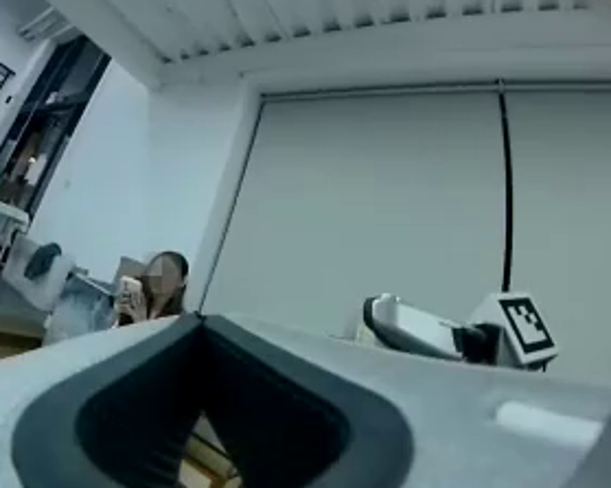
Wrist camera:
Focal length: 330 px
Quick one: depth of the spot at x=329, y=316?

203.7 cm

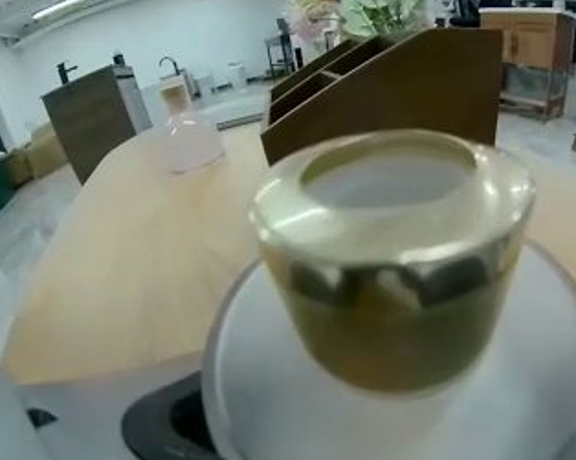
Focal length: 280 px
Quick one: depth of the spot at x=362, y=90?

13.9 cm

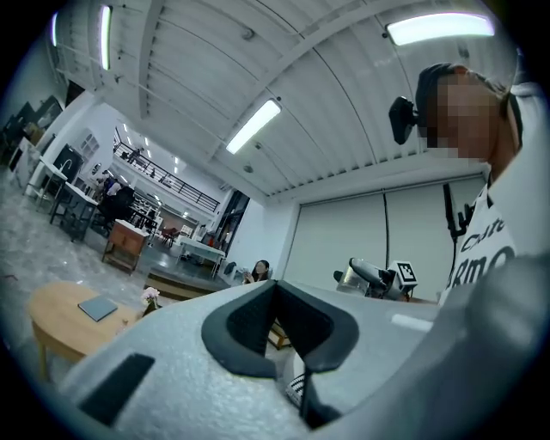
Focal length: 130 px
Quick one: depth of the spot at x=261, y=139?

199.0 cm

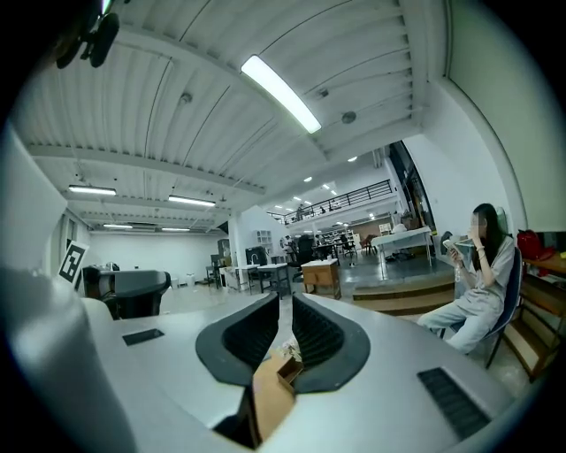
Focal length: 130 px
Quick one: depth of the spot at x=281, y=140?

200.1 cm

